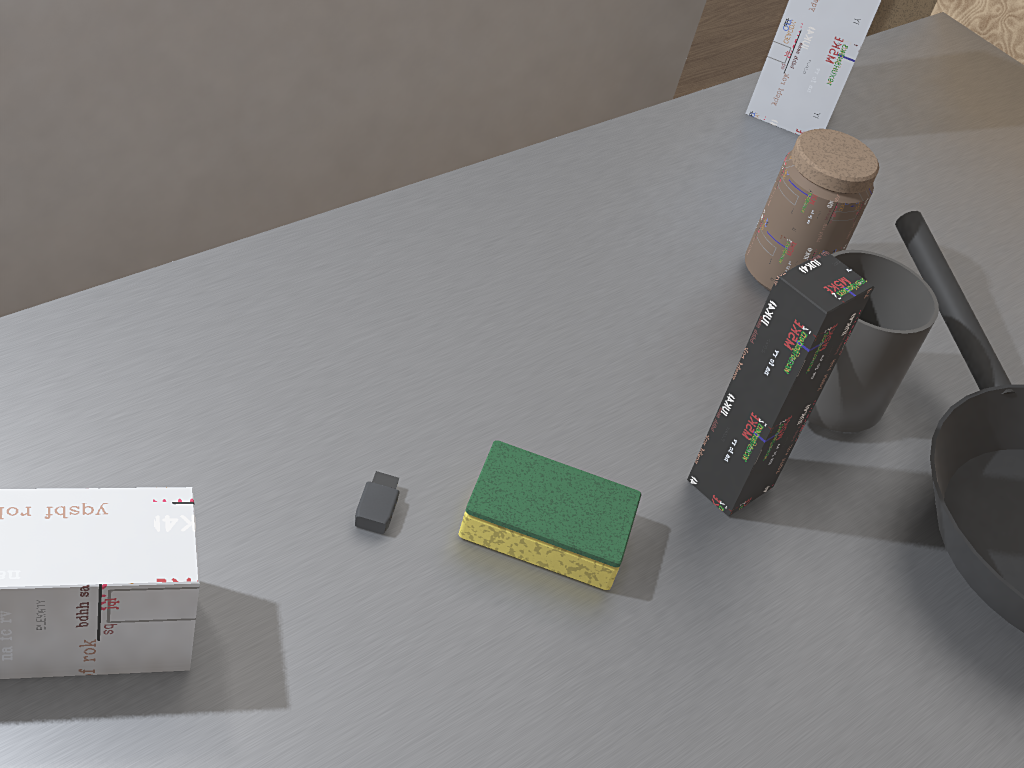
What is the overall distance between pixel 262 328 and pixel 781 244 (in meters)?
0.403

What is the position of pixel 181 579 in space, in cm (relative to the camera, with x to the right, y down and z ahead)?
(-16.8, 9.9, 74.5)

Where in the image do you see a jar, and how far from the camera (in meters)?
[812, 203], 1.093 meters

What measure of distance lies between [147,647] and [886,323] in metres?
0.589

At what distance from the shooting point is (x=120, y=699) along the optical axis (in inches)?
30.63

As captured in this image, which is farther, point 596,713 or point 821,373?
point 821,373

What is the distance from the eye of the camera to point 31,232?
1362 mm

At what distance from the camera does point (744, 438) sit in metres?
0.934

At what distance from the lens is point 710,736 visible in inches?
33.18

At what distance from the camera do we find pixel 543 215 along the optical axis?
1.168m

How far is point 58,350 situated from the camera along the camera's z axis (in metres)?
0.949

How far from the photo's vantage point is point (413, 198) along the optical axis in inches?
45.16

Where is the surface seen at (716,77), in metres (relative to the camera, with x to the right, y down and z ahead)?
(0.433, -0.648, 3.099)

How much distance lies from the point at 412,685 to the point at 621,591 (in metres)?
0.154

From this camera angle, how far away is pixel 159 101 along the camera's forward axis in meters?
1.361

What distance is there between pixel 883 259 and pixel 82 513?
59.3 centimetres

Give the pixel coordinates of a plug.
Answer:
(377, 503)

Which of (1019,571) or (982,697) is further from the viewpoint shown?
(1019,571)

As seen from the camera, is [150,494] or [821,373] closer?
[150,494]
